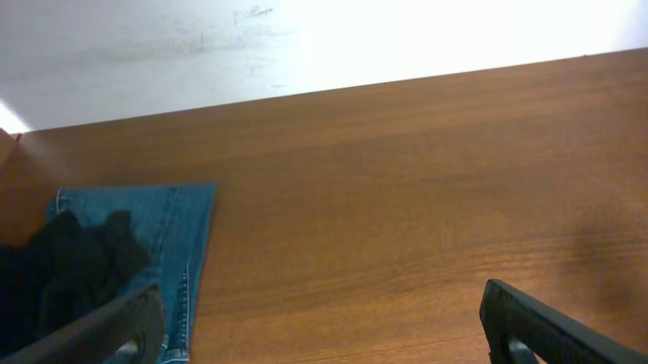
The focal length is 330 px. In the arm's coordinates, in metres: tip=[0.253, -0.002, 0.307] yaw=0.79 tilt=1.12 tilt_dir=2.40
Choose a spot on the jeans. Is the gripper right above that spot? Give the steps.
Jeans: pixel (178, 243)
Where the gripper would land: below the picture
Gap right in the picture: about -0.215 m
Gap up in the picture: about 0.173 m
Picture right, in the arm's axes = (cos(yaw), sin(yaw)) = (cos(0.79), sin(0.79)) = (0.704, 0.710)
Picture up, in the arm's axes = (-sin(yaw), cos(yaw)) = (-0.710, 0.704)
Move = gap right * picture right + gap up * picture up = -0.215 * (0.704, 0.710) + 0.173 * (-0.710, 0.704) = (-0.274, -0.031) m
New position = tip + move = (0.253, -0.002) + (-0.274, -0.031) = (-0.021, -0.033) m
Length of the move = sqrt((-0.274)^2 + (-0.031)^2) = 0.276 m
Lined up (within 0.02 m)? 0.276 >= 0.02, so no
